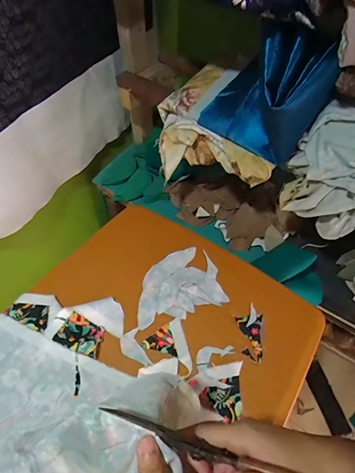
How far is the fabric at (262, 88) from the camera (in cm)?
54.2
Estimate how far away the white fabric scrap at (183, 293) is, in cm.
63.1
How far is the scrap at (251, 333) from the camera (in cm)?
57.6
